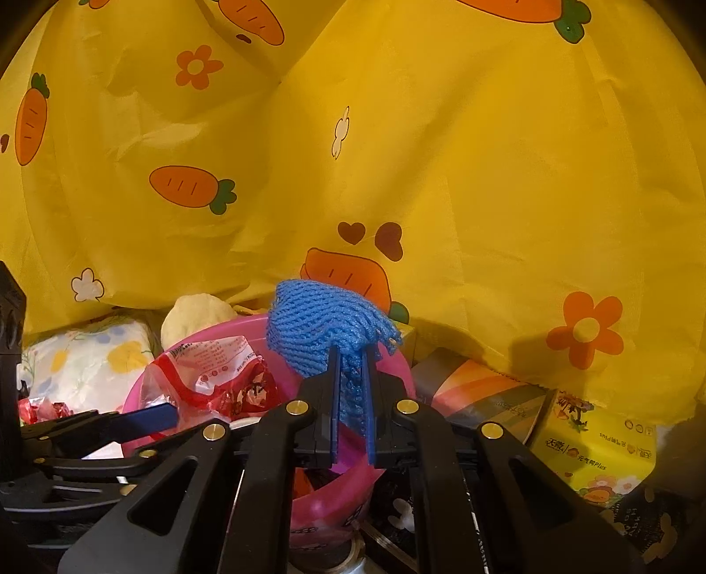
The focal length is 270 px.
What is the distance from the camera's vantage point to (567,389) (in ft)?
0.660

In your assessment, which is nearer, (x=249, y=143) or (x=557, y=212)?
(x=557, y=212)

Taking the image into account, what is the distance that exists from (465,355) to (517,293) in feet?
0.356

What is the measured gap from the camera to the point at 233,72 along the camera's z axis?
12.52 inches

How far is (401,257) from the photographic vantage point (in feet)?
1.104

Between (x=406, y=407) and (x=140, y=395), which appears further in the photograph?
(x=140, y=395)

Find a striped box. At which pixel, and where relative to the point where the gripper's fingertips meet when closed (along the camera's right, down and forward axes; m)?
[481,398], offset (0.130, 0.073, 0.107)

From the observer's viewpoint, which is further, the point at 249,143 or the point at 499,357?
the point at 249,143

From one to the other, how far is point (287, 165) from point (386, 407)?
436 millimetres

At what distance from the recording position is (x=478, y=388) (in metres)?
0.248

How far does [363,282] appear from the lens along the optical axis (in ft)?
1.311

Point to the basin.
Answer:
(396, 367)

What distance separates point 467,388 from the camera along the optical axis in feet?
0.827

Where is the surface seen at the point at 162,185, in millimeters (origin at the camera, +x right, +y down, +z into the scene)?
(-339, -185, 377)

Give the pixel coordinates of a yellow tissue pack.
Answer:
(591,445)

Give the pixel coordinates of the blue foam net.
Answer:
[322,326]

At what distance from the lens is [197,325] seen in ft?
1.179

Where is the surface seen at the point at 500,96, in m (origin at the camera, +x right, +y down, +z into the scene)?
(0.132, -0.171, 0.170)

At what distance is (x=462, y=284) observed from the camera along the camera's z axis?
0.926 feet

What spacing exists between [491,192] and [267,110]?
1.320 feet

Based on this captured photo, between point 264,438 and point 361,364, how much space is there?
60 millimetres
